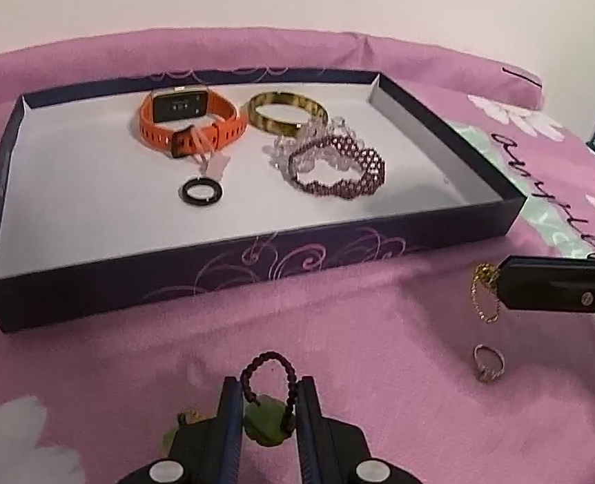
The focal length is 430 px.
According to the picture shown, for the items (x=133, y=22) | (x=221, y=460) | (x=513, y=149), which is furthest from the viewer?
(x=513, y=149)

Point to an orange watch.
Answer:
[190,119]

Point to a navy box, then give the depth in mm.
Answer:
(235,270), 178 mm

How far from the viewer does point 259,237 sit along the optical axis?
0.558ft

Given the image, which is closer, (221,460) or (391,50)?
(221,460)

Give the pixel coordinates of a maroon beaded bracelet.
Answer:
(335, 170)

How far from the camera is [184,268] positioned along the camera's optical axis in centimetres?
16.5

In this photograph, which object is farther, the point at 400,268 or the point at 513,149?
the point at 513,149

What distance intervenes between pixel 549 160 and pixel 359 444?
0.404 metres

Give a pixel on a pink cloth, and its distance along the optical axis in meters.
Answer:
(96, 322), 0.160 meters

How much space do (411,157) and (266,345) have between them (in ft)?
0.663

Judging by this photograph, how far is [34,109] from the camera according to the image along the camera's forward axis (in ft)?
0.820

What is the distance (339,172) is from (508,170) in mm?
170

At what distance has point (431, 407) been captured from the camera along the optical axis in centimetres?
15.9

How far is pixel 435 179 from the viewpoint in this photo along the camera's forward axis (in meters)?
0.293

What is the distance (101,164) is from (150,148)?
0.035 meters

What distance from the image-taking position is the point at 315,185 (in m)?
0.251

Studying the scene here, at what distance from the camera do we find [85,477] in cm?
11.3

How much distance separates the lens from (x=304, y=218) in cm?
23.1

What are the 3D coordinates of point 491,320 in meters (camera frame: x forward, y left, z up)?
(0.201, -0.101, -0.038)

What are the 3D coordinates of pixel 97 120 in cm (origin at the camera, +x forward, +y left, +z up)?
(27.2, 14.1, 9.0)
